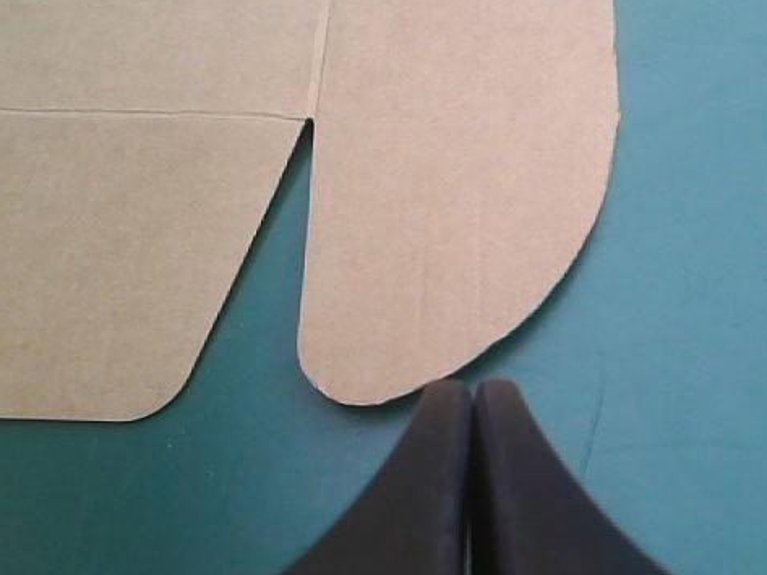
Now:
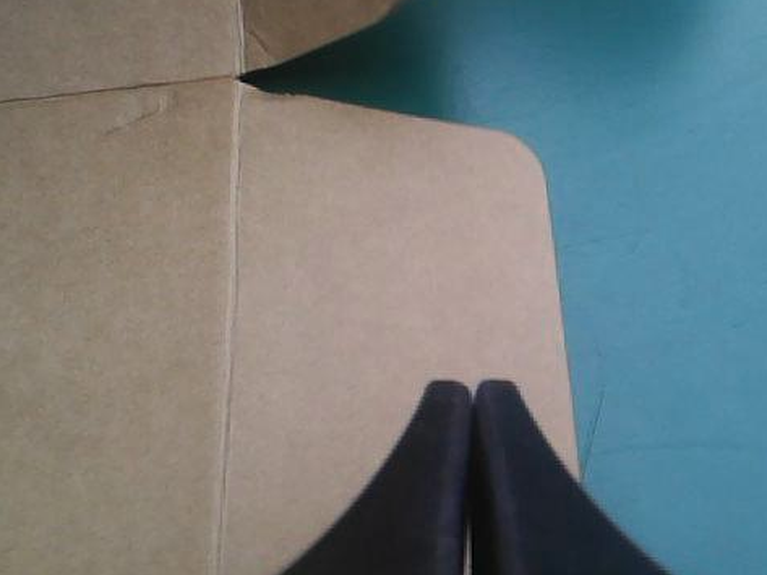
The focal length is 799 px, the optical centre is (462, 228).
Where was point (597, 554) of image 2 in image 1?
on the gripper
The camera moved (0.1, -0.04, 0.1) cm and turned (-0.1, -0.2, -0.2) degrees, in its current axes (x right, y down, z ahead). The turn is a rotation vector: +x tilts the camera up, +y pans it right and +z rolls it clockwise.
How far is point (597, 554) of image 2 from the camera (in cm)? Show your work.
In image 1: it moves with the camera, so can't triangulate
Estimated depth ~ 7.5 cm
